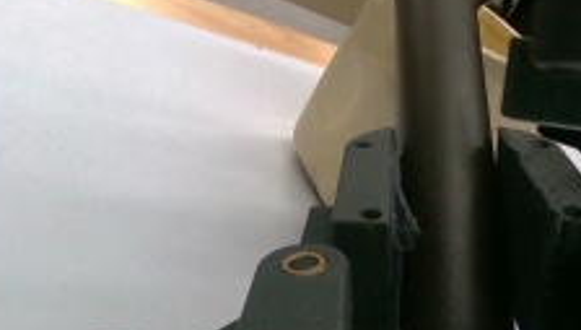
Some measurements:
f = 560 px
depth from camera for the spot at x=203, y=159 The depth is 10.7 inches.
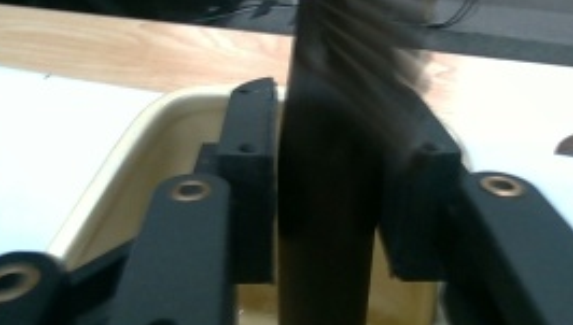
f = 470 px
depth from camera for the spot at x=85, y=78 The depth is 13.6 inches.
